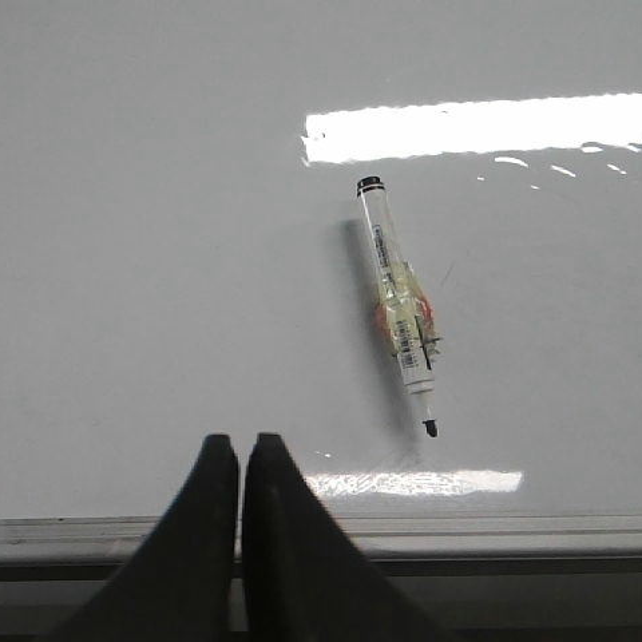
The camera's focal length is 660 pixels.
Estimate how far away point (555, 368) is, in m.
0.343
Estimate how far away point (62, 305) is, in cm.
35.5
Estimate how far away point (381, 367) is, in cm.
34.4
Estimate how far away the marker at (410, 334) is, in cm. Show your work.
Real size ~ 13.6 cm
Edges: (375, 176), (434, 436)
Apparent size = sqrt((434 - 375)**2 + (436 - 176)**2) = 267 px
Distance from the camera = focal length * real size / apparent size = 660 * 13.6 / 267 = 33.6 cm
